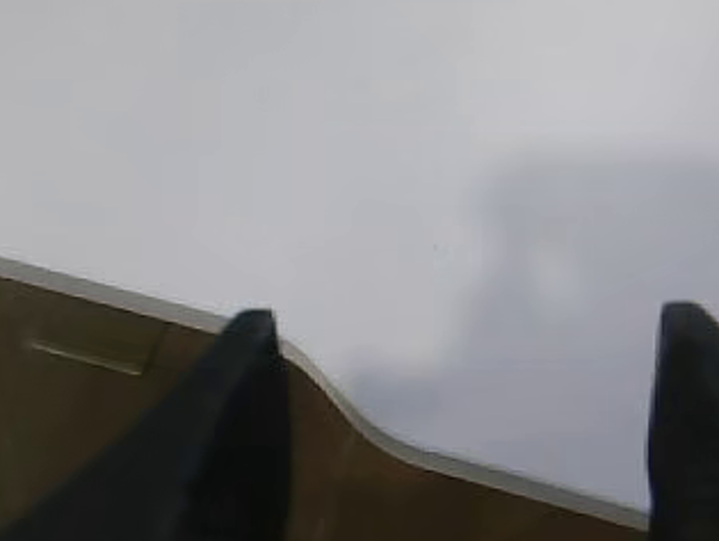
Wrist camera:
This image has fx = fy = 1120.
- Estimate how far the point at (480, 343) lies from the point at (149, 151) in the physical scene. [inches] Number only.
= 6
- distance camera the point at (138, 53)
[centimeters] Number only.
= 44
